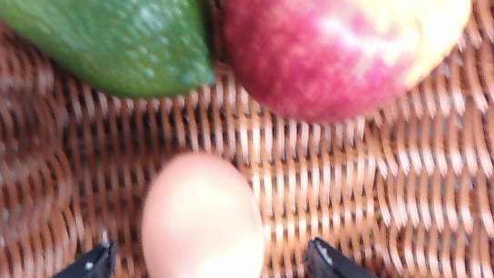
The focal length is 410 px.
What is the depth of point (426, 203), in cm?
16.1
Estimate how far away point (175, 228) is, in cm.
13.3
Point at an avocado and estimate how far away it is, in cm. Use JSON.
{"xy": [92, 13], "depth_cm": 11.2}
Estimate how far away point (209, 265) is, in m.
0.133
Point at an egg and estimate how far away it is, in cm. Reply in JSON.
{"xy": [202, 235], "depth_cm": 13.2}
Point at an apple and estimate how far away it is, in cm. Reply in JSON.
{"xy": [344, 23], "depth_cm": 10.1}
